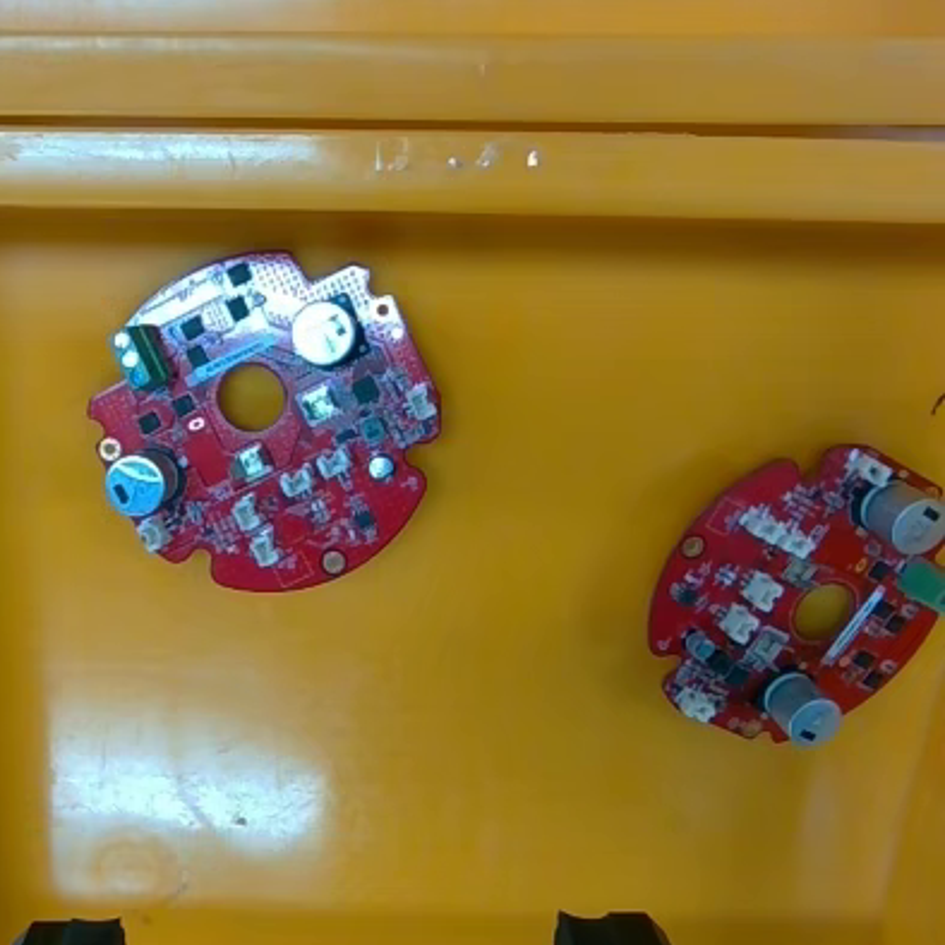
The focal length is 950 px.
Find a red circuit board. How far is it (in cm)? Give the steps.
Pixel: (778, 533)
Edges: (723, 728), (880, 453)
Span in the image = sqrt((880 - 723)**2 + (728 - 453)**2) = 317 px
Real span ~ 9.1 cm
Depth = focal length * real span / span in the image = 950 * 9.1 / 317 = 27.3 cm
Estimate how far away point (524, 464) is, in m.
0.27
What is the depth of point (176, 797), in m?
0.31
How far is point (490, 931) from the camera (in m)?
0.32
